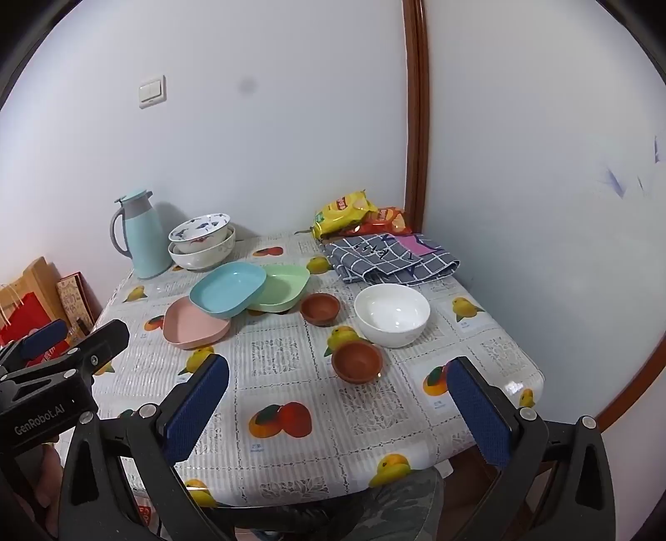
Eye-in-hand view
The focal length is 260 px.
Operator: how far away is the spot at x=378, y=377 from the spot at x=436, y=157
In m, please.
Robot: 0.675 metres
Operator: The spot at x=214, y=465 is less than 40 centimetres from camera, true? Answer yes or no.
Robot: Yes
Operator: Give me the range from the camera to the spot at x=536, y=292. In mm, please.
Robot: 439 millimetres
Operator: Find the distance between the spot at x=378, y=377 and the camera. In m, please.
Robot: 0.354 metres
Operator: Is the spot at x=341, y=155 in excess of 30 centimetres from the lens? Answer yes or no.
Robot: Yes
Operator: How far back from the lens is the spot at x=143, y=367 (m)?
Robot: 0.343 metres
